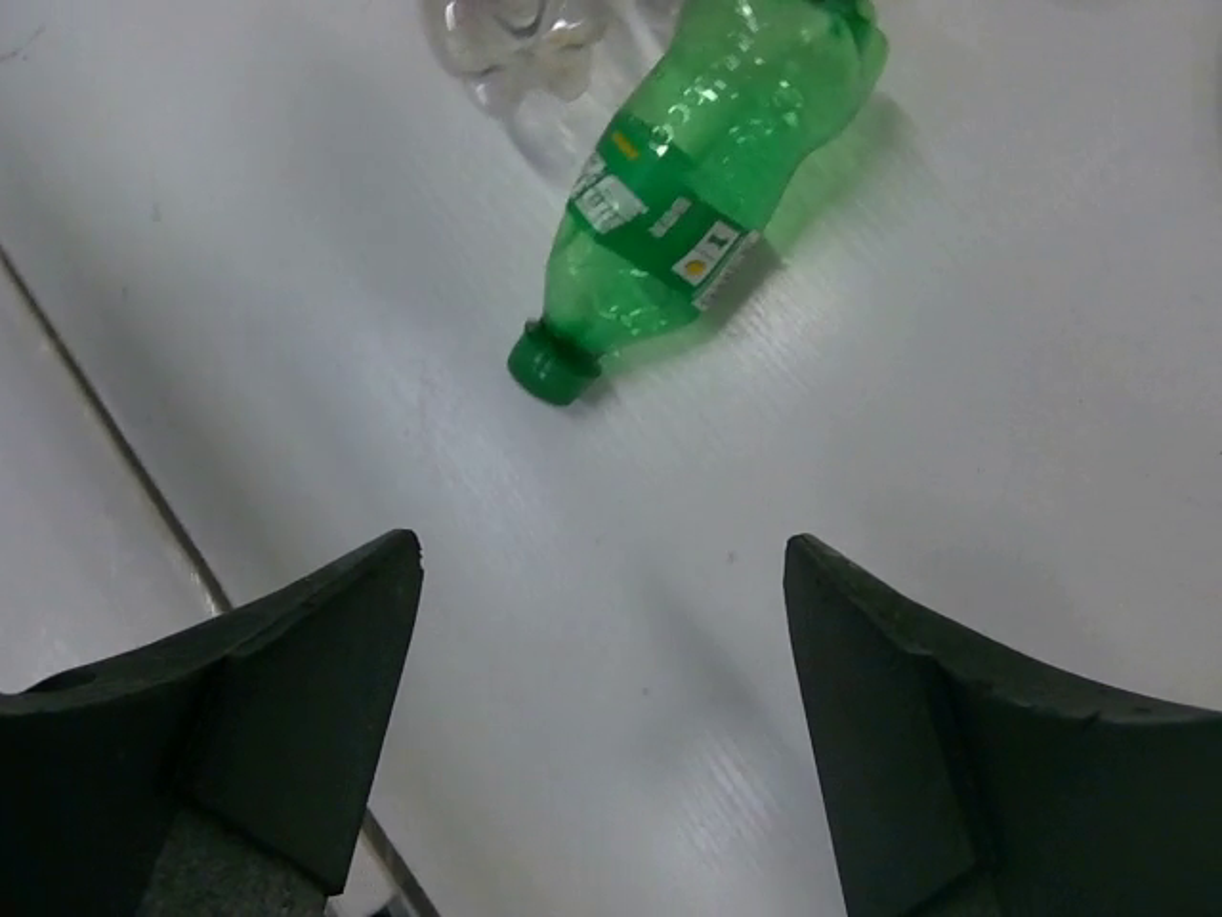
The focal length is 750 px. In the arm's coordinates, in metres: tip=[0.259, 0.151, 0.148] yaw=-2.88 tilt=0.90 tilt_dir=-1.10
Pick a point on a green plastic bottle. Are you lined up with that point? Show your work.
Green plastic bottle: at (760, 81)
Going straight down, the gripper lands at: (710, 506)
Error right in the picture ~ 0.025 m
Error up in the picture ~ 0.127 m
Picture right, in the arm's axes = (cos(yaw), sin(yaw)) = (cos(-2.88), sin(-2.88)) = (-0.966, -0.259)
Picture up, in the arm's axes = (-sin(yaw), cos(yaw)) = (0.259, -0.966)
Move = error right * picture right + error up * picture up = 0.025 * (-0.966, -0.259) + 0.127 * (0.259, -0.966) = (0.009, -0.129) m
Goal = tip + move = (0.259, 0.151) + (0.009, -0.129) = (0.268, 0.022) m
Distance to move = sqrt(0.009**2 + (-0.129)**2) = 0.129 m
Lined up (within 0.02 m)? 0.129 >= 0.02, so no
